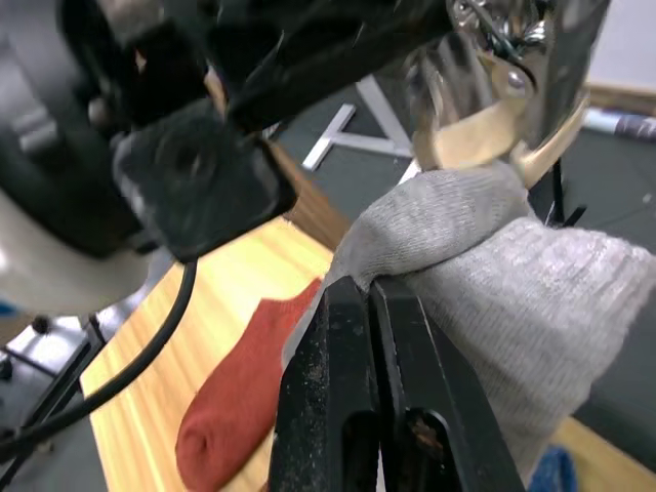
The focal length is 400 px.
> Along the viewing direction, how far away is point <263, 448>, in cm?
29.9 centimeters
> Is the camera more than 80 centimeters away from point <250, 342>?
No
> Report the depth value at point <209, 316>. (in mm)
406 millimeters
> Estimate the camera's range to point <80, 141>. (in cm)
7.8 centimeters
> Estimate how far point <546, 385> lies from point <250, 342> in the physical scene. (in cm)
29.7 centimeters
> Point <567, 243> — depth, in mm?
91 millimeters
